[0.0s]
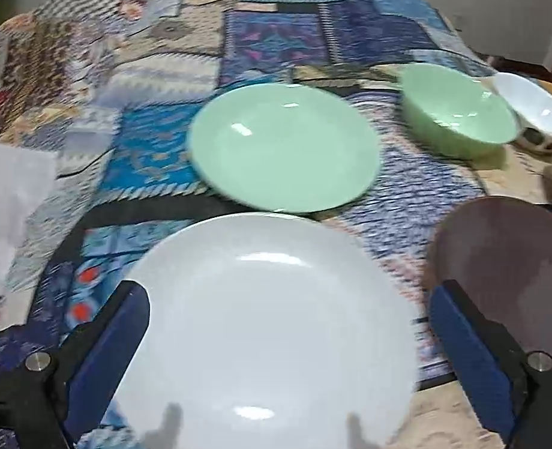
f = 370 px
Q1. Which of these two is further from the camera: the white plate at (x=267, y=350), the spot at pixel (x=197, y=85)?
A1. the spot at pixel (x=197, y=85)

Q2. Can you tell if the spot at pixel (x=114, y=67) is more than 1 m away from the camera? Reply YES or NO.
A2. NO

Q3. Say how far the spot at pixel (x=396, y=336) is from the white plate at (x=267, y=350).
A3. ~0.084 m

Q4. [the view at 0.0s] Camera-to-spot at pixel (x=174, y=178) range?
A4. ~0.319 m

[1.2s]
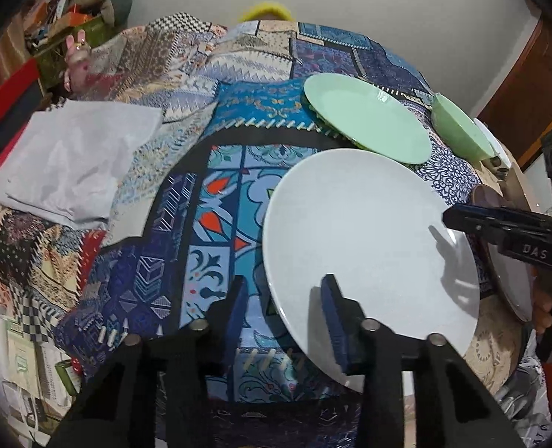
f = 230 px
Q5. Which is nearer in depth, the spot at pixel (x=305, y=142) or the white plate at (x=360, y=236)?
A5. the white plate at (x=360, y=236)

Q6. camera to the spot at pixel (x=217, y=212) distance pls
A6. ~0.159 m

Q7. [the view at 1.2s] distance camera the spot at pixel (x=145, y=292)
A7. ~0.123 m

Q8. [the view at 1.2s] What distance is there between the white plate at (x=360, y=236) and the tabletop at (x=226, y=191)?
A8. ~0.104 m

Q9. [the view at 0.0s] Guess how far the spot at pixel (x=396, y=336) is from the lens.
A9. ~0.229 m

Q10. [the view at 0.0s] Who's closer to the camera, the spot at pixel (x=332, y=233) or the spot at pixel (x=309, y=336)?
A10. the spot at pixel (x=309, y=336)

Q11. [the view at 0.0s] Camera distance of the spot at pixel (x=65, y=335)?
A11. ~0.227 m

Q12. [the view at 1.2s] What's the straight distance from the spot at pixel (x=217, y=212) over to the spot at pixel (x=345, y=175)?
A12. ~0.100 m

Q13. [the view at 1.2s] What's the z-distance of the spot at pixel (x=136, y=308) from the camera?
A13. ~0.116 m

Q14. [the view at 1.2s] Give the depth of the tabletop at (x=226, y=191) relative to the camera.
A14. ~0.169 m

